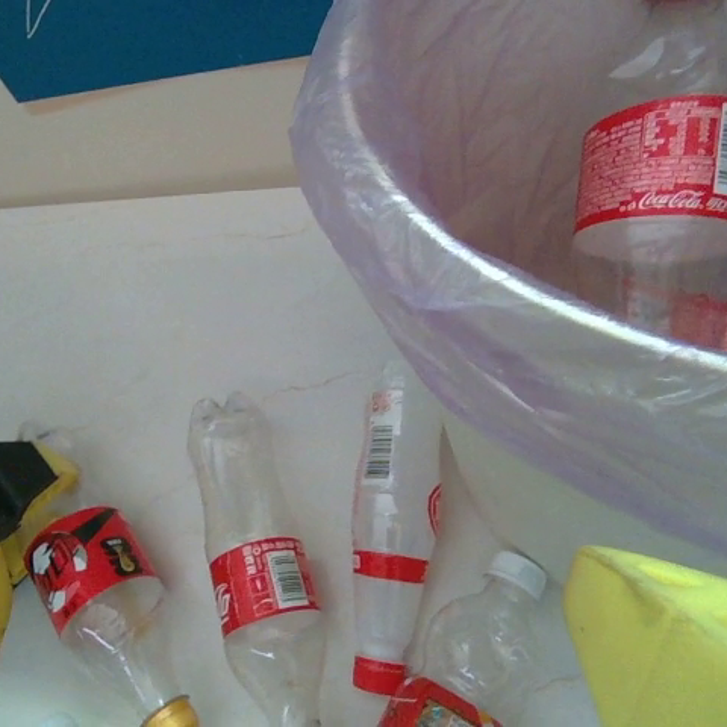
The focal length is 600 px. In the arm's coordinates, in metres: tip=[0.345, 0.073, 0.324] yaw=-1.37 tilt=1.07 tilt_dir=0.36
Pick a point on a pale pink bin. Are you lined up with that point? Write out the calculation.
Pale pink bin: pixel (432, 273)
Where the gripper would land if lowered straight down: (421, 695)
Error right in the image ≈ 0.030 m
Error up in the image ≈ 0.069 m
Image right, in the arm's axes = (cos(yaw), sin(yaw)) = (cos(-1.37), sin(-1.37)) = (0.199, -0.980)
Image up, in the arm's axes = (-sin(yaw), cos(yaw)) = (0.980, 0.199)
Move = error right · image right + error up · image up = 0.030 · (0.199, -0.980) + 0.069 · (0.980, 0.199) = (0.074, -0.016) m
New position = tip + move = (0.345, 0.073) + (0.074, -0.016) = (0.419, 0.057) m
Distance to move = √(0.074² + (-0.016)²) = 0.076 m
Lined up (within 0.02 m)? 0.076 ≥ 0.02, so no
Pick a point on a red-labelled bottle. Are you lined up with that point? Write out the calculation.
Red-labelled bottle: pixel (668, 168)
Where the gripper would land if lowered straight down: (421, 695)
Error right in the image ≈ 0.122 m
Error up in the image ≈ 0.156 m
Image right, in the arm's axes = (cos(yaw), sin(yaw)) = (cos(-1.37), sin(-1.37)) = (0.199, -0.980)
Image up, in the arm's axes = (-sin(yaw), cos(yaw)) = (0.980, 0.199)
Move = error right · image right + error up · image up = 0.122 · (0.199, -0.980) + 0.156 · (0.980, 0.199) = (0.177, -0.089) m
New position = tip + move = (0.345, 0.073) + (0.177, -0.089) = (0.522, -0.016) m
Distance to move = √(0.177² + (-0.089)²) = 0.198 m
Lined up (within 0.02 m)? 0.198 ≥ 0.02, so no
